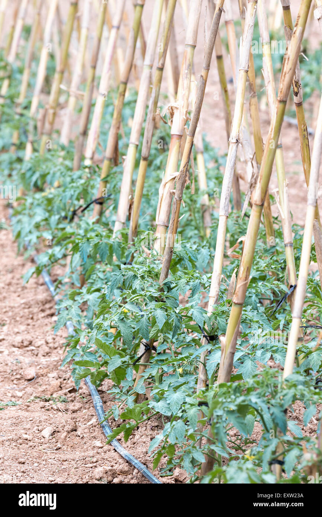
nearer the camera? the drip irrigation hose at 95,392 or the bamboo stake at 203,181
drip irrigation hose
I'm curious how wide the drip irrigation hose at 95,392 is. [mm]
13
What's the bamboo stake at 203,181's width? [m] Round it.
0.02
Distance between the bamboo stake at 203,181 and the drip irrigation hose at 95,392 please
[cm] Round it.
64
